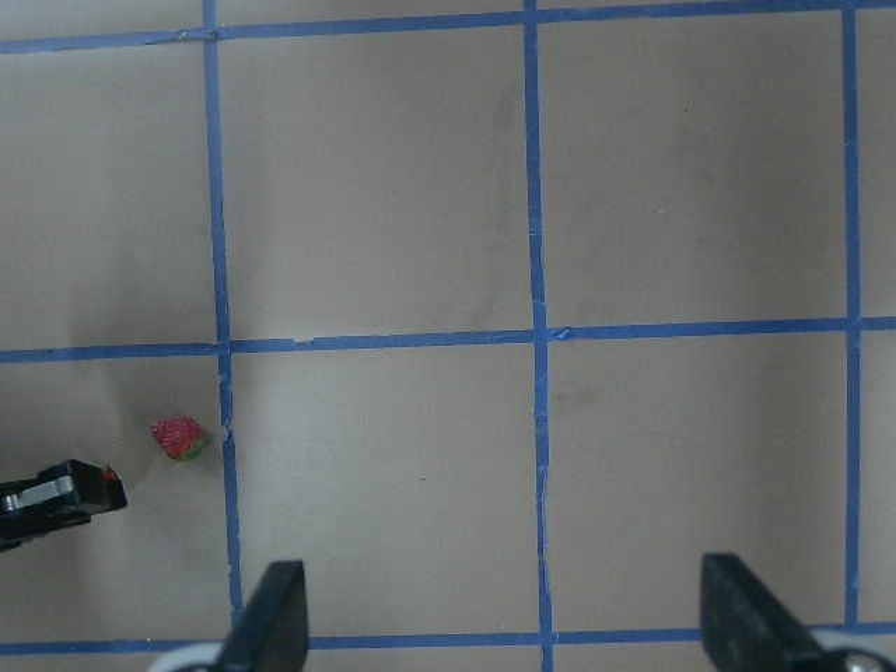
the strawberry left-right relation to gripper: Left
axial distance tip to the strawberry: 12.3 inches
